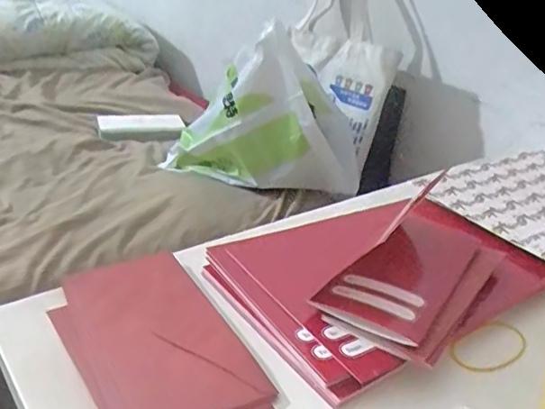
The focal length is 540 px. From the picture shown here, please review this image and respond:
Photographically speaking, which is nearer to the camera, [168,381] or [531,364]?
[168,381]

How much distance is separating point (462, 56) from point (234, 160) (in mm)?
418

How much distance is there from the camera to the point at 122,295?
16.63 inches

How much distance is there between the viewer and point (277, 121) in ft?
2.613

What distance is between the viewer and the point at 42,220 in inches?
29.46

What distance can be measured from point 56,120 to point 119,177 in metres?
0.274

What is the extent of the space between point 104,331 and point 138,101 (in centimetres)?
88.4

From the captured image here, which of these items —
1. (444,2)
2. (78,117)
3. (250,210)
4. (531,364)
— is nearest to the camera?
(531,364)

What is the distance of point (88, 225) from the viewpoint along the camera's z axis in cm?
73.1

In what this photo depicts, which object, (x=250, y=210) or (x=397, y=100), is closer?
(x=250, y=210)

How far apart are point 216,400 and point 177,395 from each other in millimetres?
25

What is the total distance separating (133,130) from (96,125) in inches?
2.89

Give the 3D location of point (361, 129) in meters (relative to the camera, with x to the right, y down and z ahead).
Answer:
(0.148, -0.125, 0.890)

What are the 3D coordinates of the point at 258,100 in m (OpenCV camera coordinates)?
(-0.020, -0.155, 0.796)

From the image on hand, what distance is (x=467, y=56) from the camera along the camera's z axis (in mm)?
889

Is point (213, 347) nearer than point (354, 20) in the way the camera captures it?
Yes

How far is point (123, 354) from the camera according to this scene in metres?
0.367

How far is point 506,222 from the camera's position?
544 mm

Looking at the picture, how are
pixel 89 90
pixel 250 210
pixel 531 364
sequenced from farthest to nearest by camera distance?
pixel 89 90 > pixel 250 210 > pixel 531 364

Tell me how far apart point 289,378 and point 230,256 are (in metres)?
0.128

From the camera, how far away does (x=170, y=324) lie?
38.7 centimetres

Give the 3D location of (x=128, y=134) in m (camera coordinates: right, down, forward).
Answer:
(-0.288, -0.139, 1.069)

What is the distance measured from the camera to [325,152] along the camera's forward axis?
86.5 centimetres
